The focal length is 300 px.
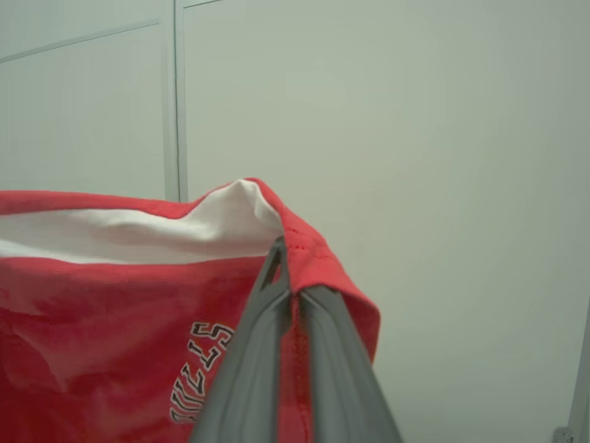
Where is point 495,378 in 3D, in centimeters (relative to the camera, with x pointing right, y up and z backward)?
(40.5, -31.6, -61.6)

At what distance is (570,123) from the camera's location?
1.770 feet

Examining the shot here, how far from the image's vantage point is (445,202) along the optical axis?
23.99 inches

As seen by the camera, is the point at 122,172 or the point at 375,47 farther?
the point at 122,172

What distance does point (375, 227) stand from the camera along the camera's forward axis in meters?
0.652

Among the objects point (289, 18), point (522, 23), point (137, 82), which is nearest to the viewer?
point (522, 23)

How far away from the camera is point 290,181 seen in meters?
0.691

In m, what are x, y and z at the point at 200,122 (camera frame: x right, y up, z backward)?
(-0.232, 0.241, -0.737)

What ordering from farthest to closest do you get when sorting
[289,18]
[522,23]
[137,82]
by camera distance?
[137,82] → [289,18] → [522,23]

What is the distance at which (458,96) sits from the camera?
0.583 m

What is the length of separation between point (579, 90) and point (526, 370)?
1.737ft

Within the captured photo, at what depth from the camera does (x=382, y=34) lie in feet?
1.993

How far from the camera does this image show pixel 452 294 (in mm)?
623

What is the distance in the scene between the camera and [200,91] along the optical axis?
0.727 meters

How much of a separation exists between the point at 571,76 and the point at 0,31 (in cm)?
149.7

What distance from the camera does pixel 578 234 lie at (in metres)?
0.554

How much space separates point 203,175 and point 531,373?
0.820m

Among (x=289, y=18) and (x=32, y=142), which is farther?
(x=32, y=142)

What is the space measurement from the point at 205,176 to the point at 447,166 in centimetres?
53.9

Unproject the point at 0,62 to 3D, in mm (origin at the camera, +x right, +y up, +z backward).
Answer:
(-934, 507, -892)

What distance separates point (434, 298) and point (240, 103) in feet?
1.969

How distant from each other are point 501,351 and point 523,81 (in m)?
0.516

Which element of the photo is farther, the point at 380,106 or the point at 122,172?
the point at 122,172
